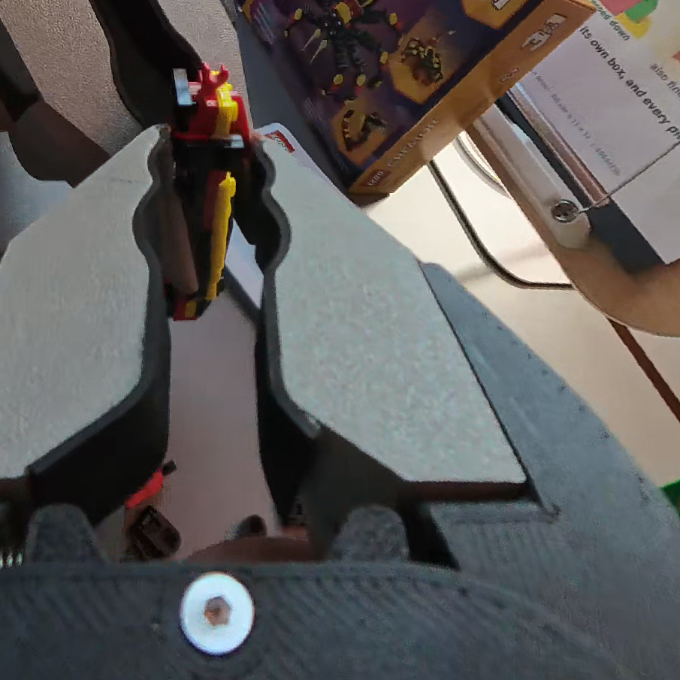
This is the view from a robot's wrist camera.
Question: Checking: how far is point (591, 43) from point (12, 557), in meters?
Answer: 0.367m

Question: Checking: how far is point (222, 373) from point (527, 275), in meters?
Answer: 0.248m

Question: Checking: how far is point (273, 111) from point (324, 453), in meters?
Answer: 0.299m

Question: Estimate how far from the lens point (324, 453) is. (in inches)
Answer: Depth: 2.9in.

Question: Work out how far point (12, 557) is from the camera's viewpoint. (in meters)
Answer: Its depth is about 0.064m.

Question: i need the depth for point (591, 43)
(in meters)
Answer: Close to 0.333m.

